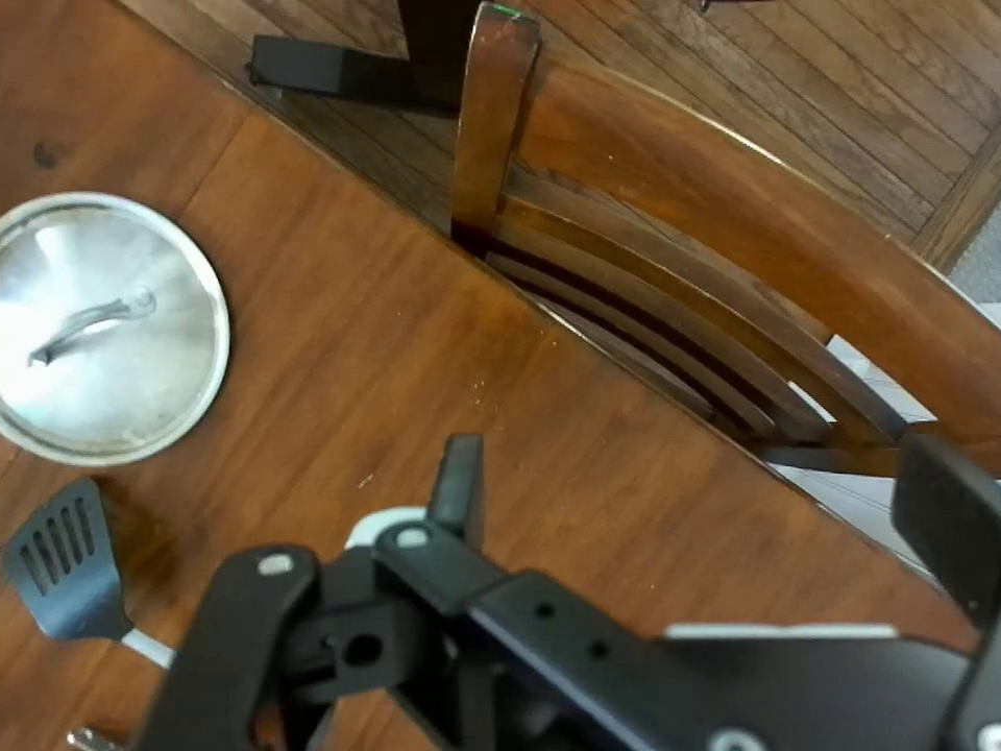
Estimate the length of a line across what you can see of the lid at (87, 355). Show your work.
Physical size ≈ 19.2 cm
Edges: (87, 193), (87, 465)
Size in the image = 465 - 193 = 272 px
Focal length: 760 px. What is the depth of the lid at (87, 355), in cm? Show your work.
Depth = focal length · physical size / size in the image = 760 · 19.2 / 272 = 53.6 cm
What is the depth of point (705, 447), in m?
0.60
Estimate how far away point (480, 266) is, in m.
0.57
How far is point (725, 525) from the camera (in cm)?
60.7
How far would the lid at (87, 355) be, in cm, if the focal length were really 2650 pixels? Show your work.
Depth = focal length · physical size / size in the image = 2650 · 19.2 / 272 = 187.1 cm
